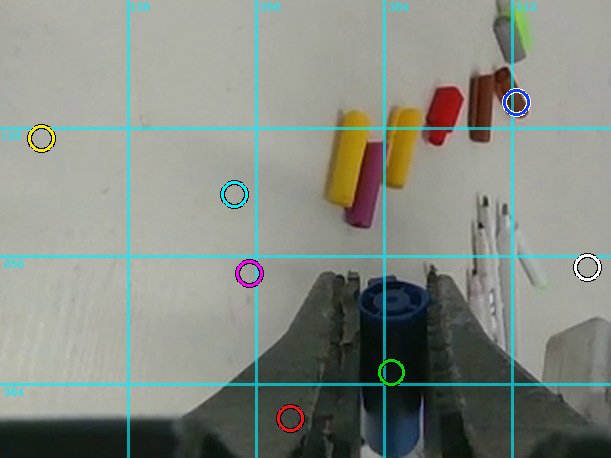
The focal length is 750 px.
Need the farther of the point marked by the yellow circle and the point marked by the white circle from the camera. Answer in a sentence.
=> In terms of distance to the camera, between the point marked by the yellow circle and the point marked by the white circle the larger belongs to the point marked by the white circle.
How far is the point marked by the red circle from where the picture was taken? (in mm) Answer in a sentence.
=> Measured from the camera, the point marked by the red circle is 78 millimetres away.
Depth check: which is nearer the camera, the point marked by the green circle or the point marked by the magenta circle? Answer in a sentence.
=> For the point marked by the green circle versus the point marked by the magenta circle, closer to the camera is the point marked by the green circle.
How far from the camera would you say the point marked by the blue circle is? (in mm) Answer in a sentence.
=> The point marked by the blue circle appears at a camera distance of 472 millimetres.
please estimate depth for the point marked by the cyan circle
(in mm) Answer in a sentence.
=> The estimated depth of the point marked by the cyan circle from the camera is 288 millimetres.
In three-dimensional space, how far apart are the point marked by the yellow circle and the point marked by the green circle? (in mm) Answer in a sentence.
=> The 3D distance between the point marked by the yellow circle and the point marked by the green circle comes to 142 millimetres.
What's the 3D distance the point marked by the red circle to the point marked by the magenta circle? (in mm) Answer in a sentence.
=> distance from the point marked by the red circle to the point marked by the magenta circle is roughly 219 millimetres
